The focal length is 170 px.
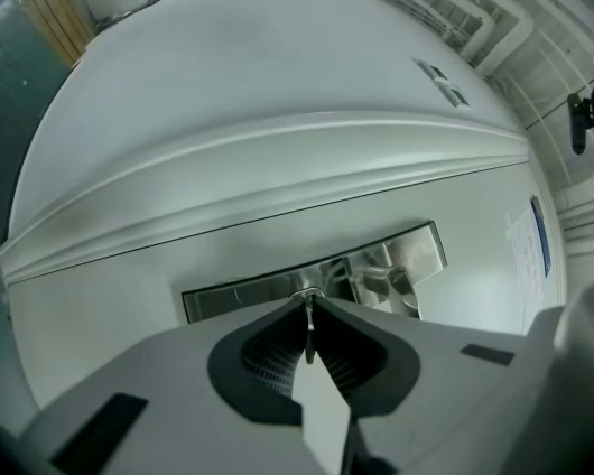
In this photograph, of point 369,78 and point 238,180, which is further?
point 369,78

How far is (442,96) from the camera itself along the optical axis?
259 mm

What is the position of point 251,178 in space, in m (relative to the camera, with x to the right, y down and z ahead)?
(-0.051, -0.065, 0.178)

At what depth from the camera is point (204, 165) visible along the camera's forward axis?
0.167 metres

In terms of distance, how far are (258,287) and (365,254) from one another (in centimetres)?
12.0

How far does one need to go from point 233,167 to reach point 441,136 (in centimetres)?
34.2

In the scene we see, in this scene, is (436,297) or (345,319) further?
(436,297)

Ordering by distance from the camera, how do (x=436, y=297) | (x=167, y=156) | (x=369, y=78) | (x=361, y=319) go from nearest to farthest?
(x=361, y=319) < (x=167, y=156) < (x=436, y=297) < (x=369, y=78)

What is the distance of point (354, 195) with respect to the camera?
0.656 ft

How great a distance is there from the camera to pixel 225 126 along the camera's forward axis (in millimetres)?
190

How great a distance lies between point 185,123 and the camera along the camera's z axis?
0.186 metres

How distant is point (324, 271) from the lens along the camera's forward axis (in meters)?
0.175

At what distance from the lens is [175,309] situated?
16.3cm

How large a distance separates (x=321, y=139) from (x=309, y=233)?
11.5 cm

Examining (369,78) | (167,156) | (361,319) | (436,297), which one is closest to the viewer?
(361,319)

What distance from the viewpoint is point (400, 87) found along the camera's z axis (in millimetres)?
241

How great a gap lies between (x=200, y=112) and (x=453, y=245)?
436 mm

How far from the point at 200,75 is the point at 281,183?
0.934ft

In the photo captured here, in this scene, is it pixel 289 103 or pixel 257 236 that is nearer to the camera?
pixel 257 236

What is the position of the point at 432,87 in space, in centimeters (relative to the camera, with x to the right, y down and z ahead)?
(35.3, -37.9, 26.0)

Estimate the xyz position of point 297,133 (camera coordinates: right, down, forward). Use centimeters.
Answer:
(0.0, -12.2, 17.7)

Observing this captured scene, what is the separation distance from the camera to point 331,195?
0.195m

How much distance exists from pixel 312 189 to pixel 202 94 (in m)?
0.245
